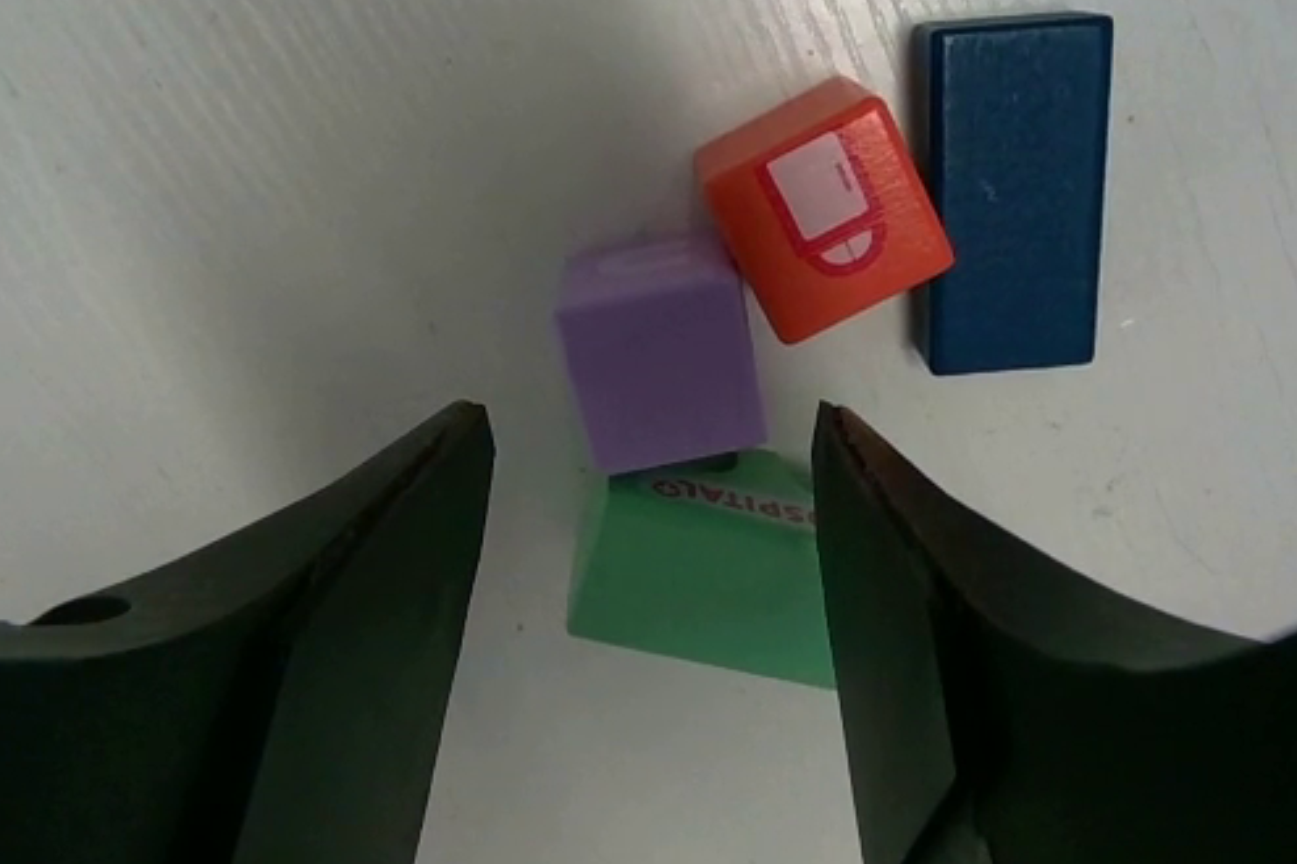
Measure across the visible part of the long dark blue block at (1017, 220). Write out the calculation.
True size ≈ 5.9 cm
Edge pixels: (1012, 20), (1022, 369)
Size in the image = sqrt((1022 - 1012)^2 + (369 - 20)^2) = 349 px
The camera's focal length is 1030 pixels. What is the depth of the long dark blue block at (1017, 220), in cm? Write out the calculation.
Depth = focal length * true size / size in the image = 1030 * 5.9 / 349 = 17.4 cm
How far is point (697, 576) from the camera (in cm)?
17.5
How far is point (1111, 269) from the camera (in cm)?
19.0
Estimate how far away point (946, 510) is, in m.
0.103
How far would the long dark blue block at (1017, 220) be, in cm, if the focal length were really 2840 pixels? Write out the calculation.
Depth = focal length * true size / size in the image = 2840 * 5.9 / 349 = 48.0 cm
